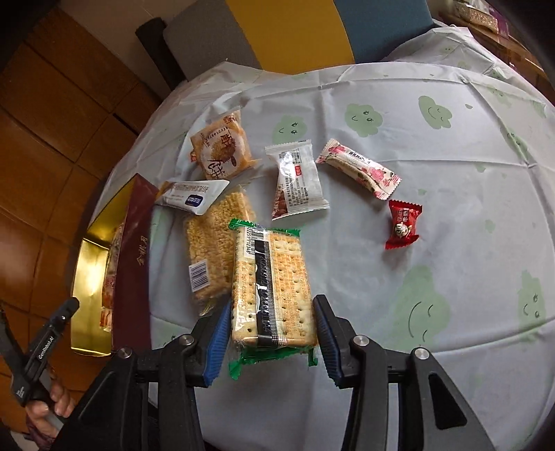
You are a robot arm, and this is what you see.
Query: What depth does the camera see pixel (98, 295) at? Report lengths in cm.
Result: 32.5 cm
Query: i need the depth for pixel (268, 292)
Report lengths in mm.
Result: 113 mm
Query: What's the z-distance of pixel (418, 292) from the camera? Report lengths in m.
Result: 0.122 m
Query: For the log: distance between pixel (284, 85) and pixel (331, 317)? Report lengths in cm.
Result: 35.6 cm
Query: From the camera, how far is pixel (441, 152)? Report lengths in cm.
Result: 14.7 cm
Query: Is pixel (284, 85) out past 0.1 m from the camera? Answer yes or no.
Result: Yes
